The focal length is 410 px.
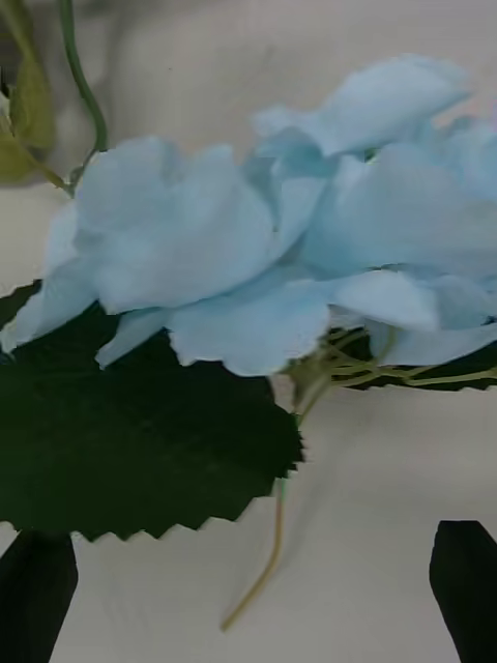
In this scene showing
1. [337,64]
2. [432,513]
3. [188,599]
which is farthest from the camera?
[188,599]

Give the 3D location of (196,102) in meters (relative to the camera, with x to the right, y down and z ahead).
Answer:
(-0.020, -0.099, 0.173)

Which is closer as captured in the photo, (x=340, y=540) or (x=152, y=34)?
(x=152, y=34)

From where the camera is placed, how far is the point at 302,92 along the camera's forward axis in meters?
0.163

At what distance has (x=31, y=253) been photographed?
0.695 ft

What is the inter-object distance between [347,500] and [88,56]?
242mm

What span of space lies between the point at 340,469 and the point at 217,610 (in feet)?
0.419

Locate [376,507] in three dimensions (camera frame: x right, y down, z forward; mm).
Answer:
(66, 87, 202)

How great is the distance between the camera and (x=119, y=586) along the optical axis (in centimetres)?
26.1

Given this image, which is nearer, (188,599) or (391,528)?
(391,528)

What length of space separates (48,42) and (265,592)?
30.3 cm

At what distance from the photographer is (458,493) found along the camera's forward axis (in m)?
0.190

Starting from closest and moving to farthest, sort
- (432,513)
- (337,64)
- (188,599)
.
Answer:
(337,64), (432,513), (188,599)

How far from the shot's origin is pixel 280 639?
240 millimetres

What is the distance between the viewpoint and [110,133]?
0.608ft

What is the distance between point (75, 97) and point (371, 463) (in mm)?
221

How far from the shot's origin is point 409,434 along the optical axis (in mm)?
188

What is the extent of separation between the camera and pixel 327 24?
0.507ft

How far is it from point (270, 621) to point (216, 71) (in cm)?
28.9

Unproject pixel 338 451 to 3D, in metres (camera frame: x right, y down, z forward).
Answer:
(0.046, 0.058, 0.199)

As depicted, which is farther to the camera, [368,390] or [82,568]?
[82,568]

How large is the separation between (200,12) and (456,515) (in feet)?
0.821

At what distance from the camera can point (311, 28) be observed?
0.512ft
